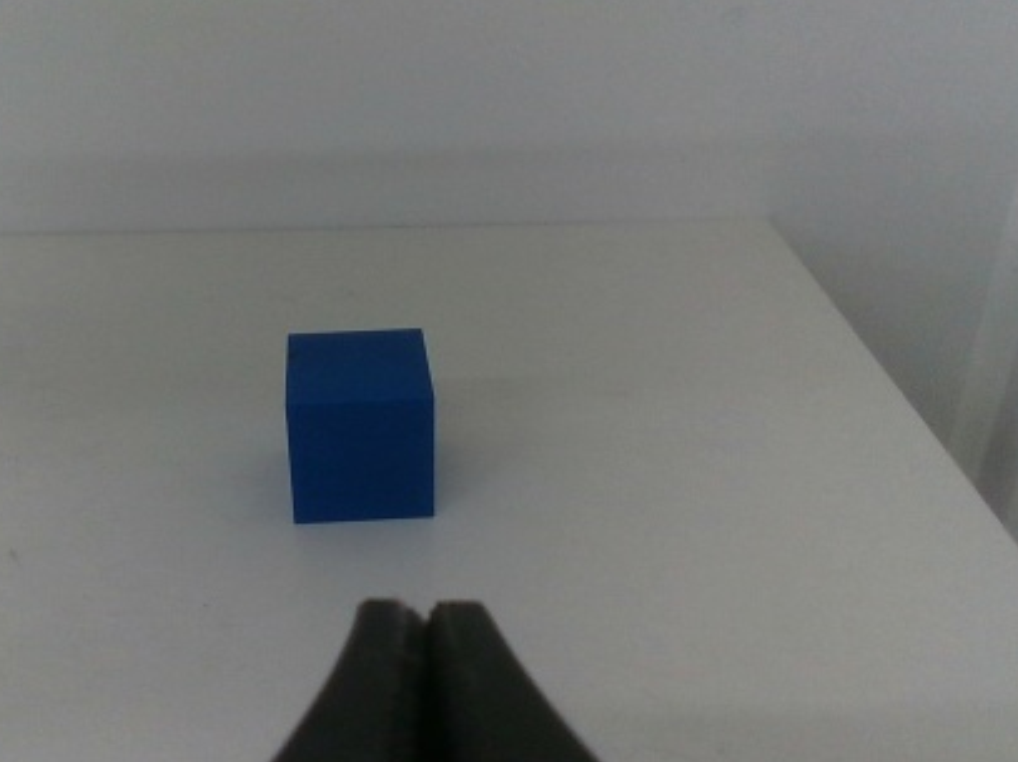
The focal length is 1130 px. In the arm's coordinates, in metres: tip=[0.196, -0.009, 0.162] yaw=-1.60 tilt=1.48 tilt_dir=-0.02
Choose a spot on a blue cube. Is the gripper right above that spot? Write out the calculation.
Blue cube: pixel (359, 399)
Where the gripper would land: below the picture
Error right in the picture: about -0.012 m
Error up in the picture: about 0.245 m
Picture right, in the arm's axes = (cos(yaw), sin(yaw)) = (cos(-1.60), sin(-1.60)) = (-0.029, -1.000)
Picture up, in the arm's axes = (-sin(yaw), cos(yaw)) = (1.000, -0.029)
Move = error right * picture right + error up * picture up = -0.012 * (-0.029, -1.000) + 0.245 * (1.000, -0.029) = (0.245, 0.005) m
New position = tip + move = (0.196, -0.009) + (0.245, 0.005) = (0.441, -0.004) m
Length of the move = sqrt(0.245^2 + 0.005^2) = 0.245 m
Lined up (within 0.02 m)? 0.245 >= 0.02, so no
